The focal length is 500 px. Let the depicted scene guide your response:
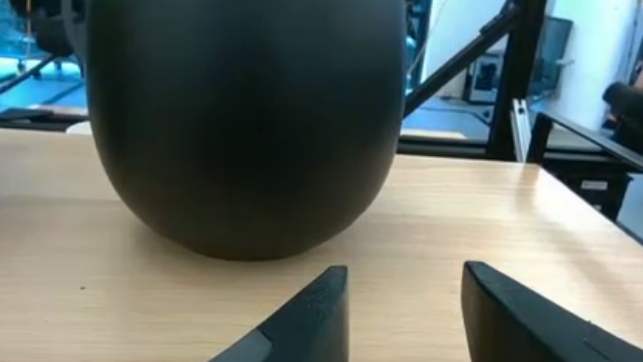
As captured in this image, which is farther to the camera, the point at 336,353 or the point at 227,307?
the point at 227,307

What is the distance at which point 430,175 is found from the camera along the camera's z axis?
11.16 inches

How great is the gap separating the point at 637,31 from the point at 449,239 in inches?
185.86

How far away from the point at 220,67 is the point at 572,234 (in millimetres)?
177

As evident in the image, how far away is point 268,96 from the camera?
0.459ft

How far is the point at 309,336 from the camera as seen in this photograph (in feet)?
0.23

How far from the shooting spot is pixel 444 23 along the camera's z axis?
4018 millimetres

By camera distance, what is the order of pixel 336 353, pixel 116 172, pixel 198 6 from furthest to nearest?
pixel 116 172 → pixel 198 6 → pixel 336 353

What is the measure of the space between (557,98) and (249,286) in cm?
485.3

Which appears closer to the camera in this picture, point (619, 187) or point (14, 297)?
point (14, 297)

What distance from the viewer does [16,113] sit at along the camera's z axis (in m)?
0.77

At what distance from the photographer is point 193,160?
0.485 feet

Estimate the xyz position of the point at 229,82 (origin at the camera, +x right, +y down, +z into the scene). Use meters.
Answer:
(-0.024, -0.026, 0.138)

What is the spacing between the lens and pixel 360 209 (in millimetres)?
174

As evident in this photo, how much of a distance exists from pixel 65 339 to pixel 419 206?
159 mm

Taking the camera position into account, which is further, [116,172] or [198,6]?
[116,172]

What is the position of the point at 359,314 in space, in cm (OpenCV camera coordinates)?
(1.2, 4.2, 15.5)

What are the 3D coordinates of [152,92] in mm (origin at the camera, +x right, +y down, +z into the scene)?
(-47, -24, 143)

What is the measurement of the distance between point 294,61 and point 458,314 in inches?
3.70

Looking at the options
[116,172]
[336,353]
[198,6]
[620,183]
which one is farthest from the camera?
[620,183]

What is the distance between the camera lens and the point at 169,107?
0.468ft

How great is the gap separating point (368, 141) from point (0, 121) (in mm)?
744

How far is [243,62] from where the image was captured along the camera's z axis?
13.7 centimetres
